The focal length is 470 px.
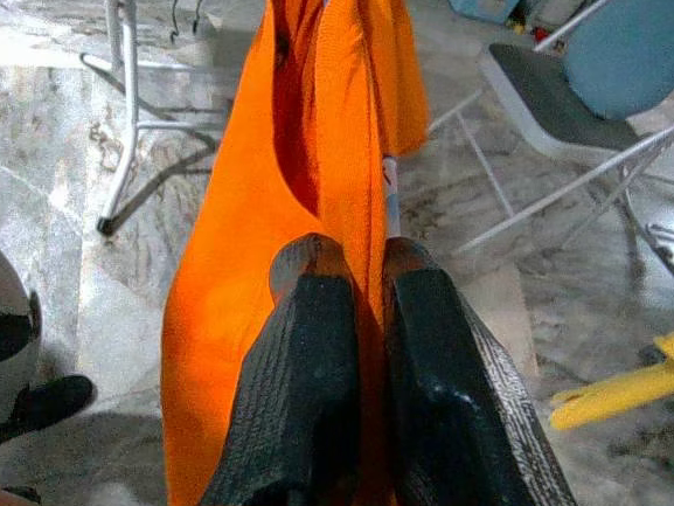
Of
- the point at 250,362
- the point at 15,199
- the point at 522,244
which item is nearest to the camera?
the point at 250,362

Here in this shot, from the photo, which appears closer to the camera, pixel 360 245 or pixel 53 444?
pixel 360 245

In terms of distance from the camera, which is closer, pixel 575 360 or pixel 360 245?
pixel 360 245

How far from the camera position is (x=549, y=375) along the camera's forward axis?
112.2 centimetres

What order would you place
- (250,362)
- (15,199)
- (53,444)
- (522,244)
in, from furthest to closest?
(522,244), (15,199), (53,444), (250,362)

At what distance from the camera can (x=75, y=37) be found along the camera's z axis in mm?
1305

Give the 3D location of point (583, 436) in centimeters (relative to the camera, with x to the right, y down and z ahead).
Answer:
(53.9, 40.2, 105.5)

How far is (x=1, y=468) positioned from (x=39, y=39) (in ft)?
3.61

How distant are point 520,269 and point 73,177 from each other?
3.739 feet

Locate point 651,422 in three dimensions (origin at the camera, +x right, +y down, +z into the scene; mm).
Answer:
(734, 396, 1131)

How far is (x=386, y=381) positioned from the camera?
0.228 ft

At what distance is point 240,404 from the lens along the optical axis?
0.198 feet

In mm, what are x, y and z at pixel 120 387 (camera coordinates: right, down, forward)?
(-393, 244, 852)

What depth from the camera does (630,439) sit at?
108.7 cm

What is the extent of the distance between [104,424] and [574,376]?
3.339ft

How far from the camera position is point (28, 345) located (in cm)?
56.9

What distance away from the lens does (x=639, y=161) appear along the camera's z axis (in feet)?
3.63

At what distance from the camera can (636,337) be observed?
1270 millimetres

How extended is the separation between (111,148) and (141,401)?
2.043ft

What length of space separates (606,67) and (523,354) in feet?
2.23

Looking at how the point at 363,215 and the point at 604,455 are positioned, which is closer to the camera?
the point at 363,215

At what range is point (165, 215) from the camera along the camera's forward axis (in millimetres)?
1062

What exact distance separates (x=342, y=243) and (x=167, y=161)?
1163 millimetres
